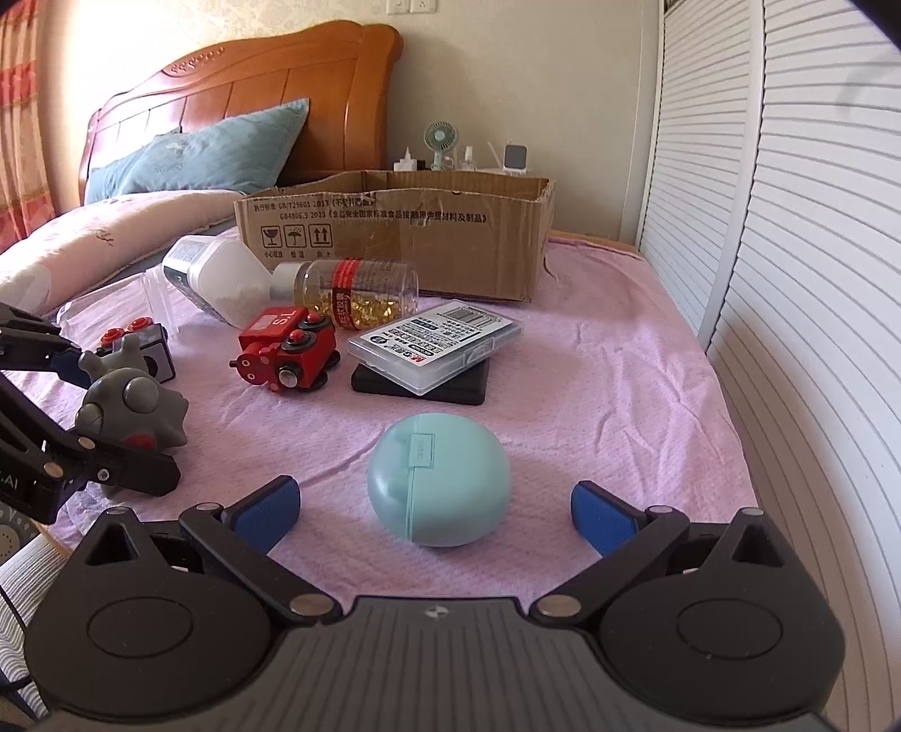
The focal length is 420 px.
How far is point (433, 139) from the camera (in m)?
1.097
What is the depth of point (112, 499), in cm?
13.7
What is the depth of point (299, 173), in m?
1.196
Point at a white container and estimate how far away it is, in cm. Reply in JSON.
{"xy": [220, 276], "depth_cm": 23.4}
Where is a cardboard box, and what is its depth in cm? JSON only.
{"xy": [395, 237], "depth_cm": 28.9}
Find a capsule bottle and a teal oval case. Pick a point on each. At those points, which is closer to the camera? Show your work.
Capsule bottle: pixel (361, 293), depth ≈ 24.1 cm
Teal oval case: pixel (440, 485), depth ≈ 12.1 cm
Comparison: 12.1 < 24.1
Answer: teal oval case
